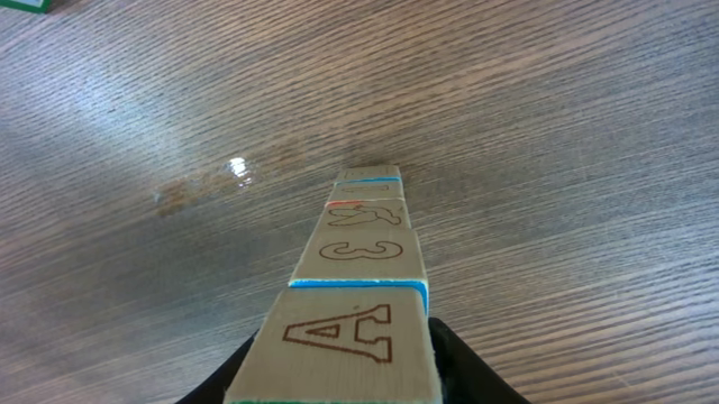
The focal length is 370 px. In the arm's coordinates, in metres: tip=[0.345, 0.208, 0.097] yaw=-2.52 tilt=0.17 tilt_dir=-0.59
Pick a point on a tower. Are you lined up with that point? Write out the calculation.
Tower: pixel (360, 253)
Going straight down, the gripper lands at: (368, 212)
Error right in the picture ≈ 0.001 m
Error up in the picture ≈ 0.024 m (measured parallel to the ground, though from here the point appears below the landing spot)
Picture right, in the arm's axes = (cos(yaw), sin(yaw)) = (cos(-2.52), sin(-2.52)) = (-0.813, -0.582)
Picture up, in the arm's axes = (-sin(yaw), cos(yaw)) = (0.582, -0.813)
Move = error right * picture right + error up * picture up = 0.001 * (-0.813, -0.582) + 0.024 * (0.582, -0.813) = (0.013, -0.020) m
New position = tip + move = (0.345, 0.208) + (0.013, -0.020) = (0.358, 0.188) m
Distance to move = sqrt(0.013^2 + (-0.020)^2) = 0.024 m
Lined up (within 0.02 m)? 0.024 >= 0.02, so no
